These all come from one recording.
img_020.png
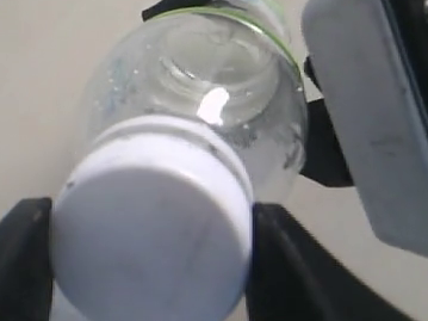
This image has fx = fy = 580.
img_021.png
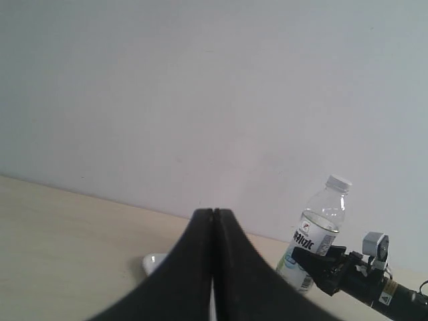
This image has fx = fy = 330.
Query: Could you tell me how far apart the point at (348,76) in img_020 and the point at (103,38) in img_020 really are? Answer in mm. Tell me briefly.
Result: About 236 millimeters, straight-line.
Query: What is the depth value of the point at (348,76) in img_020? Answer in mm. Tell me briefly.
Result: Roughly 137 millimeters from the viewpoint.
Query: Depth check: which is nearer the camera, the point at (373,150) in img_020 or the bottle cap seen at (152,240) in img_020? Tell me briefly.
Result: It's the bottle cap seen at (152,240) in img_020.
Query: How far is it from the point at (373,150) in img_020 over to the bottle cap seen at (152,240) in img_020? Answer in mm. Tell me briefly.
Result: ~62 millimeters
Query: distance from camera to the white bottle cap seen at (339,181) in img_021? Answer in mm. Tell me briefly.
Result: It's 547 millimeters away.
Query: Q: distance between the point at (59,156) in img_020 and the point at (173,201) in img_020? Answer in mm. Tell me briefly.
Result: Straight line: 241 millimeters.
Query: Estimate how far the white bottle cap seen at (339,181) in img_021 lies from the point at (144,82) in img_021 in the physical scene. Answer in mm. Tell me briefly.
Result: I'd say 395 millimeters.
